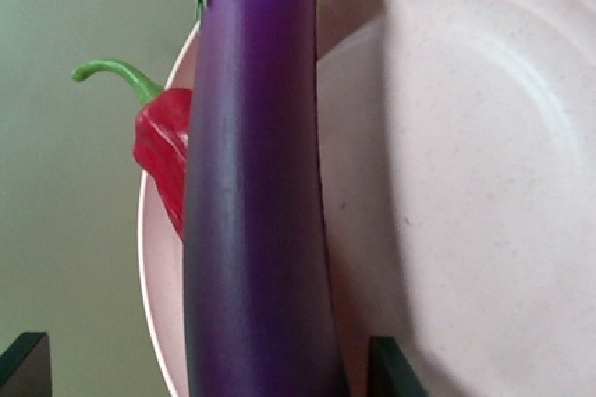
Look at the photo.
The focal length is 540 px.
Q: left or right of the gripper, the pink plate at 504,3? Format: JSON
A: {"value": "right"}
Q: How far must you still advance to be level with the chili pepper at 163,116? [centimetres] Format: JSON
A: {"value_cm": 4}
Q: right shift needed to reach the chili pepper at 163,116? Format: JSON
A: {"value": false}
